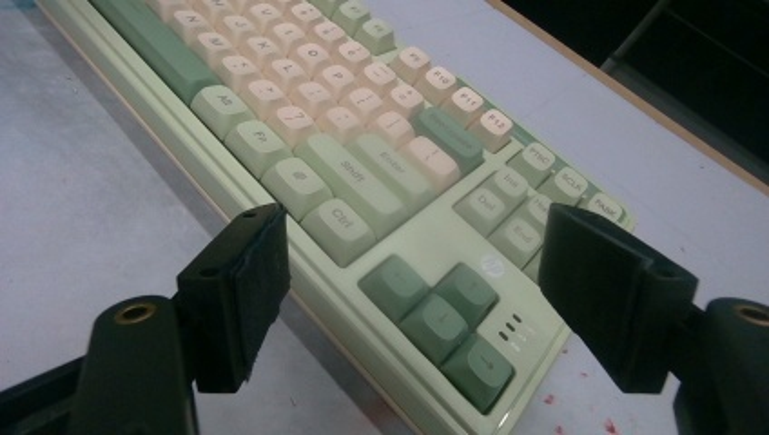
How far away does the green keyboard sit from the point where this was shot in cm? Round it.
roughly 16 cm
